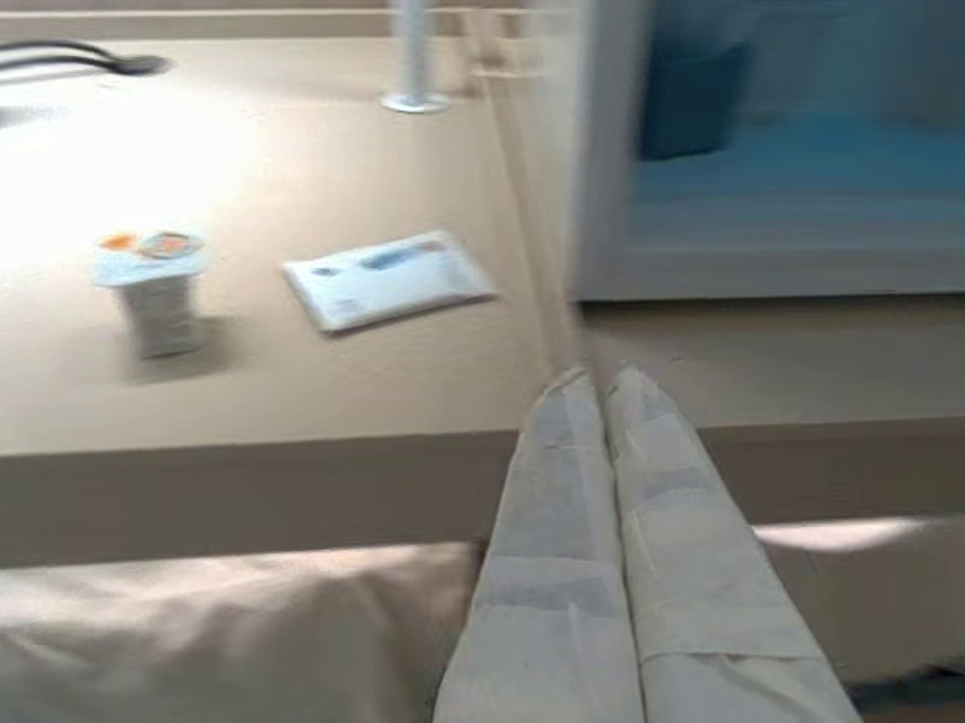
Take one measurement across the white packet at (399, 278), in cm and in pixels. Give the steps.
Real span ≈ 12.9 cm
Opposite edges: (301, 300), (475, 262)
Span in the image = √((475 − 301)² + (300 − 262)²) = 178 px
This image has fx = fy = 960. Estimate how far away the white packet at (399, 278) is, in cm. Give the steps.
Distance from the camera = focal length × real span / span in the image = 960 × 12.9 / 178 = 69.6 cm
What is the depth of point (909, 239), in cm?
65.6
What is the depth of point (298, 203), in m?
0.77
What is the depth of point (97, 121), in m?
0.88
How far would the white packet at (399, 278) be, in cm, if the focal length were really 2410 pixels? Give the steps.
Distance from the camera = focal length × real span / span in the image = 2410 × 12.9 / 178 = 174.7 cm
